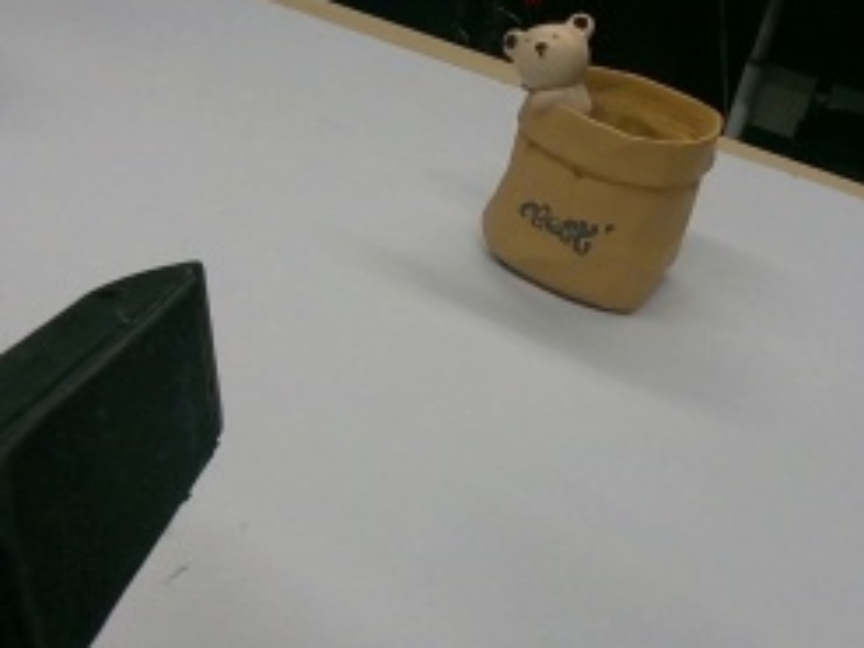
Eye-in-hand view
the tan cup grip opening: 0.072 meters
